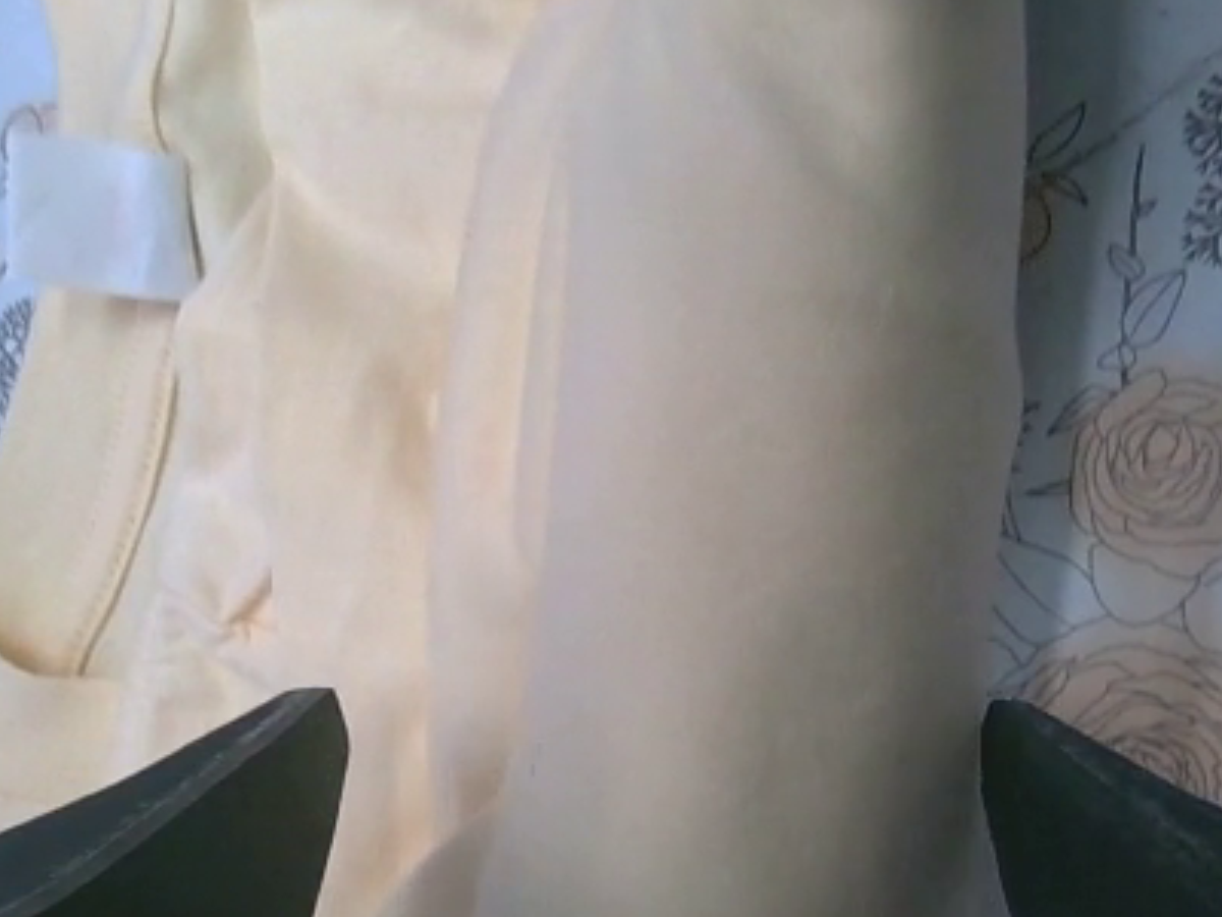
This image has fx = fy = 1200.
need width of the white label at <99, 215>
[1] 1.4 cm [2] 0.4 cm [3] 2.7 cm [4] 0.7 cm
3
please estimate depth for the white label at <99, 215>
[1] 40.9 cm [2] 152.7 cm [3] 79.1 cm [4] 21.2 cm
4
